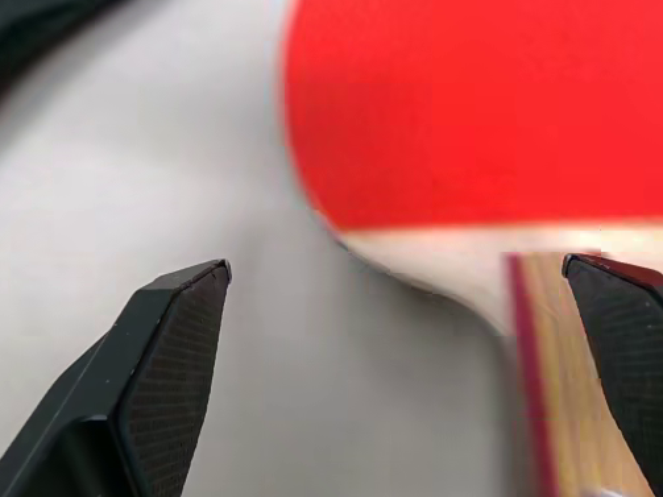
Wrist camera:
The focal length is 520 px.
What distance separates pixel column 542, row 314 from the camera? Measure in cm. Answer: 11.2
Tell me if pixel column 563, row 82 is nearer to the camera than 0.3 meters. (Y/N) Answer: Y
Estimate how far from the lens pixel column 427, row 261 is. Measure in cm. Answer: 12.3
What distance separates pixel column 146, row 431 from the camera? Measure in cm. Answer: 6.6
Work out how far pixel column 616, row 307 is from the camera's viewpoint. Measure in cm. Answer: 8.4
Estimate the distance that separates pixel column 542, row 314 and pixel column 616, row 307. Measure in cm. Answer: 2.8
